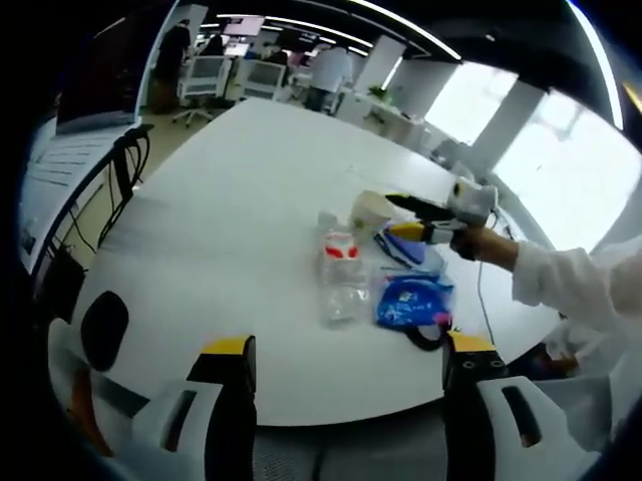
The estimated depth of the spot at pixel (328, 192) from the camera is 18 in.
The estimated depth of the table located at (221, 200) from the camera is 13 in.
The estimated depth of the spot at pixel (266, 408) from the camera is 7 in.
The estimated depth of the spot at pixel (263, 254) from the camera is 12 in.
